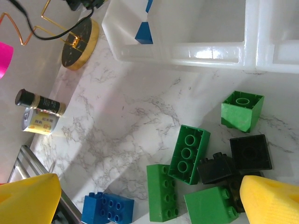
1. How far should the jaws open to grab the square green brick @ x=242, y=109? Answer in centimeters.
4.0 cm
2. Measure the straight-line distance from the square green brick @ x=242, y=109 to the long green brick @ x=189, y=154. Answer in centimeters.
8.1 cm
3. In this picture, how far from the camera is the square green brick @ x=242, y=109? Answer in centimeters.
17.9 cm
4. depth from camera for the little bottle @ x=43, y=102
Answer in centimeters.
44.7 cm
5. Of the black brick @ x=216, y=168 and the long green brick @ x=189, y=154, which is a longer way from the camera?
the long green brick
